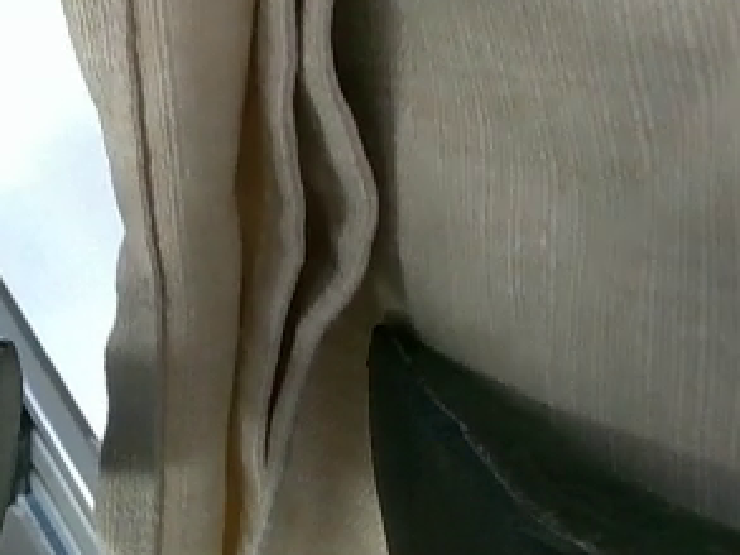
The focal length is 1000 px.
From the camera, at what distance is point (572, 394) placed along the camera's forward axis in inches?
4.86

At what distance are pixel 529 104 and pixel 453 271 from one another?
0.087ft

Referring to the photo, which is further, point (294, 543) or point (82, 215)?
point (82, 215)

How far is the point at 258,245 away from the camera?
13.2 centimetres

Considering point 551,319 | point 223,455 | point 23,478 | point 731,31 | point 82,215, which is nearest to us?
point 731,31

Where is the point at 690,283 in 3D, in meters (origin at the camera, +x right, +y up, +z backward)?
(0.032, -0.001, -0.106)

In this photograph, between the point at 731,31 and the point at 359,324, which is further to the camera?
the point at 359,324

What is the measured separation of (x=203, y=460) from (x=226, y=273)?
2.9 centimetres

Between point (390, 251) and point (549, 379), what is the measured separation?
0.03 m

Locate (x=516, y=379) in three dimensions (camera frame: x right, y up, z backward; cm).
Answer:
(1.8, -1.3, -12.9)

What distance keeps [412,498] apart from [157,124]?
53mm

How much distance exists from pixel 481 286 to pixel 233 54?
0.137ft

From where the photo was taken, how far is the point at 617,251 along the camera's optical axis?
11.1cm

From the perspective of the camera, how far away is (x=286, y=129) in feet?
0.40

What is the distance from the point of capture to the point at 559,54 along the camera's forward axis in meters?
0.11

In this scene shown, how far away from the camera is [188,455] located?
5.46 inches

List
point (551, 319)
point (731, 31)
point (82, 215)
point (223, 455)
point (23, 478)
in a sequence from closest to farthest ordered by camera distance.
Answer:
point (731, 31)
point (551, 319)
point (223, 455)
point (82, 215)
point (23, 478)

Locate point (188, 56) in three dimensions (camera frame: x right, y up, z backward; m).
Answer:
(-0.021, 0.025, -0.113)

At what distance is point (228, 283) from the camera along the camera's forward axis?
0.424ft

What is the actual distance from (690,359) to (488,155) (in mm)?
31

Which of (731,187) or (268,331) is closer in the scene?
(731,187)

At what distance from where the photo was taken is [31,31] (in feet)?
0.75

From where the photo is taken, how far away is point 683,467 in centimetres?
11.4
